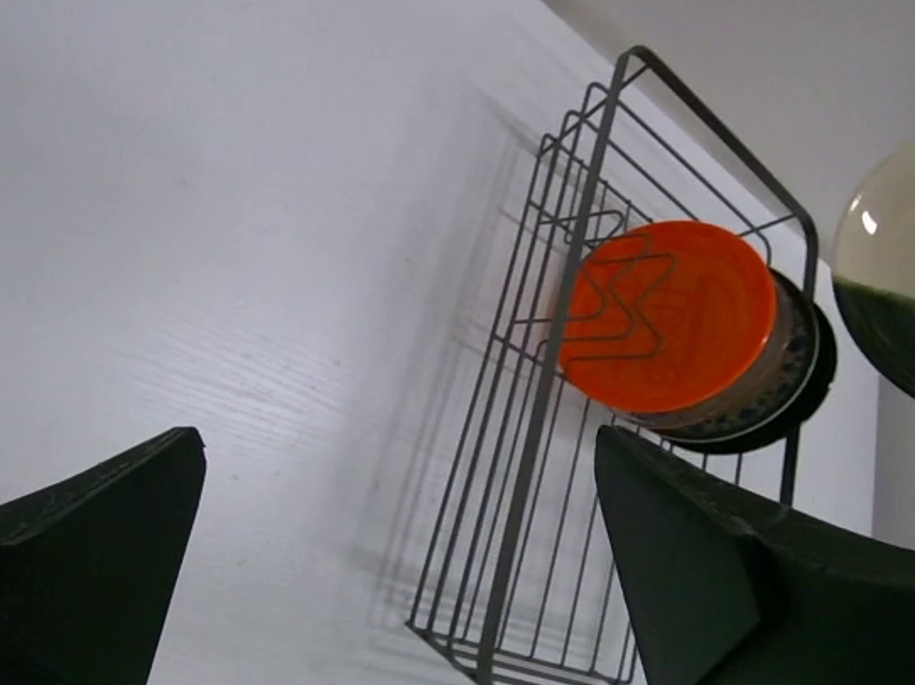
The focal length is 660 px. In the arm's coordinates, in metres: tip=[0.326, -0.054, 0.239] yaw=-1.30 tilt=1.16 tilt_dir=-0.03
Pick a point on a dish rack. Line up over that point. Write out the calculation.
Dish rack: at (519, 604)
Where the gripper would land: (155, 468)
Gap right in the picture ≈ 0.248 m
Gap up in the picture ≈ -0.092 m
Picture right, in the arm's axes = (cos(yaw), sin(yaw)) = (cos(-1.30), sin(-1.30)) = (0.267, -0.964)
Picture up, in the arm's axes = (-sin(yaw), cos(yaw)) = (0.964, 0.267)
Move = gap right * picture right + gap up * picture up = 0.248 * (0.267, -0.964) + (-0.092) * (0.964, 0.267) = (-0.022, -0.264) m
Goal = tip + move = (0.326, -0.054) + (-0.022, -0.264) = (0.304, -0.318) m
Distance to move = sqrt((-0.022)^2 + (-0.264)^2) = 0.265 m
Lined up to begin with (within 0.02 m)? 0.265 >= 0.02, so no
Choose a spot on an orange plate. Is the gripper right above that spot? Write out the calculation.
Orange plate: at (672, 312)
Where the gripper would land: (155, 468)
Gap right in the picture ≈ 0.315 m
Gap up in the picture ≈ 0.107 m
Picture right, in the arm's axes = (cos(yaw), sin(yaw)) = (cos(-1.30), sin(-1.30)) = (0.267, -0.964)
Picture up, in the arm's axes = (-sin(yaw), cos(yaw)) = (0.964, 0.267)
Move = gap right * picture right + gap up * picture up = 0.315 * (0.267, -0.964) + 0.107 * (0.964, 0.267) = (0.187, -0.275) m
Goal = tip + move = (0.326, -0.054) + (0.187, -0.275) = (0.513, -0.329) m
Distance to move = sqrt(0.187^2 + (-0.275)^2) = 0.333 m
Lined up (within 0.02 m)? 0.333 >= 0.02, so no
